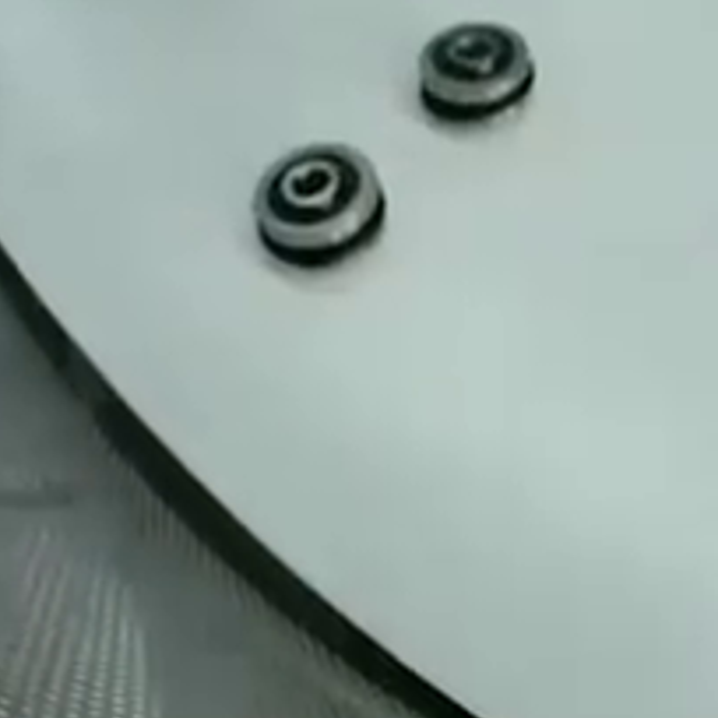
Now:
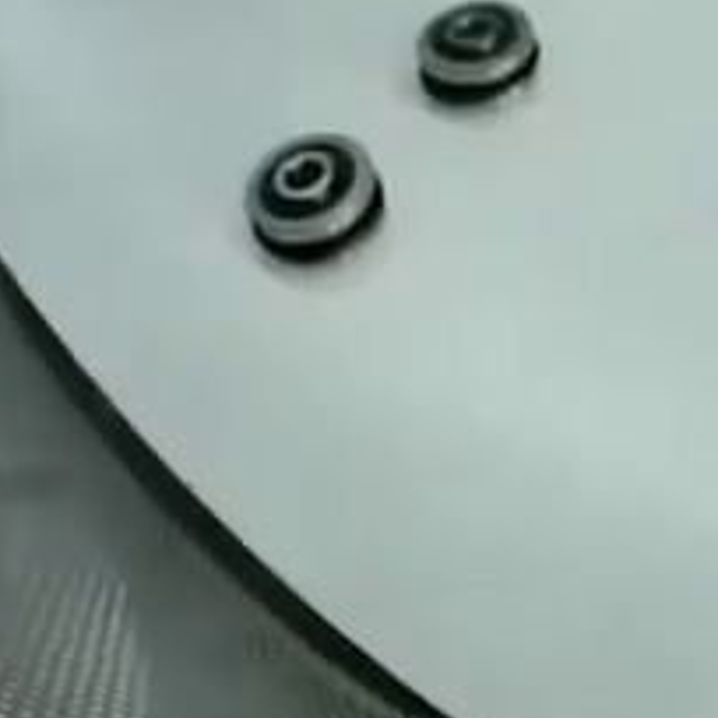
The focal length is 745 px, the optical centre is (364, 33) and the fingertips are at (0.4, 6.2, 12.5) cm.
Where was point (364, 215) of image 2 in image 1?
[367, 224]
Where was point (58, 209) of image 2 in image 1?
[63, 205]
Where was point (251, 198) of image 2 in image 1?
[258, 203]
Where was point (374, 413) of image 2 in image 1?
[375, 413]
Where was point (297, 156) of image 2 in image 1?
[304, 164]
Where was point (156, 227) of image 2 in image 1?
[161, 227]
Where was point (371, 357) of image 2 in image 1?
[372, 367]
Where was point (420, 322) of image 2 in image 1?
[419, 328]
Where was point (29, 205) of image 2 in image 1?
[34, 200]
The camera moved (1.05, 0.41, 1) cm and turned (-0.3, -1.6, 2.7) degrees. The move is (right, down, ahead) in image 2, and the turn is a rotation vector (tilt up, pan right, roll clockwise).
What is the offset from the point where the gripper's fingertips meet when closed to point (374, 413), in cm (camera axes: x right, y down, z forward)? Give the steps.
In image 1: (375, 413)
Lens distortion: large, but it has little effect on this depth
With the camera's turn undone = (375, 413) rotated by (0.3, 1.6, -2.7) degrees = (414, 407)
Shift in x = 414 − 374 = 40 px
Pixels from centre = 414 − 364 = 50 px
Depth = (focal length × move right − pixels from centre × move ahead) / shift = (745 × 1.05 − 50 × 1) / 40 = (782.25 − 50) / 40 = 732.25 / 40 = 18.3 cm
Right of the camera ≈ 0.3 cm
Down from the camera ≈ 10.3 cm
From the fingertips = (right, down, depth) − fingertips = (0.3, 10.3, 18.3) − (0.4, 6.2, 12.5) = (-0.1, 4.1, 5.8) cm
Between the fingers? no
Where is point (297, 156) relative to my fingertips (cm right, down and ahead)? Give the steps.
In image 1: (304, 164)
Lens distortion: small
With the camera's turn undone = (304, 164) rotated by (0.3, 1.6, -2.7) degrees = (331, 162)
Shift in x = 331 − 297 = 34 px
Pixels from centre = 331 − 364 = -33 px
Depth = (focal length × move right − pixels from centre × move ahead) / shift = (745 × 1.05 − (-33) × 1) / 34 = (782.25 − (-33)) / 34 = 815.25 / 34 = 24.0 cm
Right of the camera = (x − centre x) × depth / focal length = (297 − 364) × 24.0 / 745 = -2.2 cm
Down from the camera = (y − centre y) × depth / focal length = (156 − 33) × 24.0 / 745 = 4.0 cm
From the fingertips = (right, down, depth) − fingertips = (-2.2, 4.0, 24.0) − (0.4, 6.2, 12.5) = (-2.6, -2.2, 11.5) cm
Between the fingers? no
